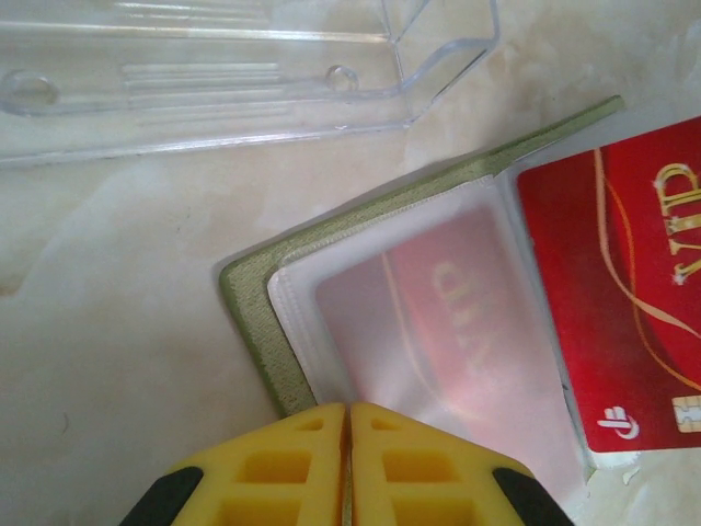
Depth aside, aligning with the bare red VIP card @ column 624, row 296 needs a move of seven centimetres to the right and two centimetres up.
